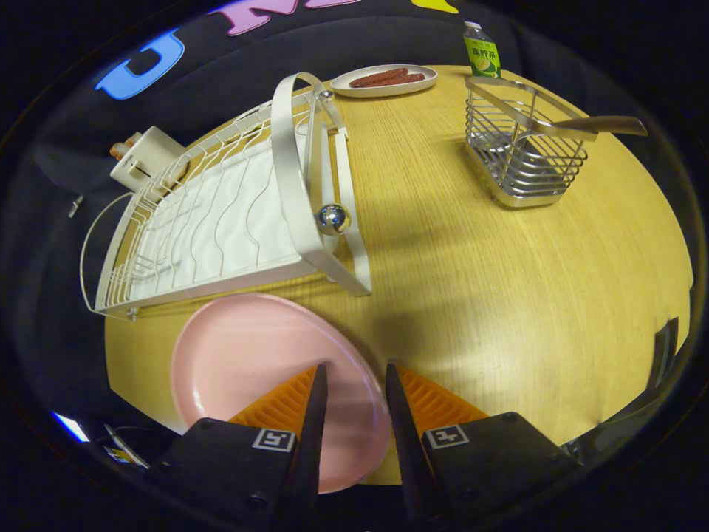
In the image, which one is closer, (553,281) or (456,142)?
(553,281)

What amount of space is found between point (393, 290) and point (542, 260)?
0.406 feet

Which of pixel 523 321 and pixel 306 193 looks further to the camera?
pixel 523 321

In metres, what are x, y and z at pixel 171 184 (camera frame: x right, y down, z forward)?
(-0.393, -0.208, 0.383)

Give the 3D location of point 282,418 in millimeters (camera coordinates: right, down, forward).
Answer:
(-32, 76, 82)

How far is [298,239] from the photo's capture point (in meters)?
0.09

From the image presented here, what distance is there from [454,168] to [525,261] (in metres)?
0.12

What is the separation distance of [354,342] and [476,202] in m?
0.17

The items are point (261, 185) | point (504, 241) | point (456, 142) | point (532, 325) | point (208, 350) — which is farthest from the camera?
point (261, 185)

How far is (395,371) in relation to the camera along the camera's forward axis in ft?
0.45

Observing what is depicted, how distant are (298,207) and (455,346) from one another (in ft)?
0.45

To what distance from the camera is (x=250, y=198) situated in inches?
9.95

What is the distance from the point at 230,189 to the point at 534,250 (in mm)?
344

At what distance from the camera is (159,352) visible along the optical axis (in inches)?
8.52

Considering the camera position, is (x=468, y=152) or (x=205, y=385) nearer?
(x=205, y=385)

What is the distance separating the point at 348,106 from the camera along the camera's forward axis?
31.0 cm

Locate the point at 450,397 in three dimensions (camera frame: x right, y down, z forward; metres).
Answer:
(0.048, 0.074, 0.097)

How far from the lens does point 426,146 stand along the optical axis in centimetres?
22.5

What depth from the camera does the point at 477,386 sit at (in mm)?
129

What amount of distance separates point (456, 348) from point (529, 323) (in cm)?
5.8

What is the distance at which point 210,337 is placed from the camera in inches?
7.32

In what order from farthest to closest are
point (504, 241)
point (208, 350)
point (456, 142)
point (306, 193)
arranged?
point (456, 142) → point (208, 350) → point (504, 241) → point (306, 193)

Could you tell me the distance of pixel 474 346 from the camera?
0.464 ft
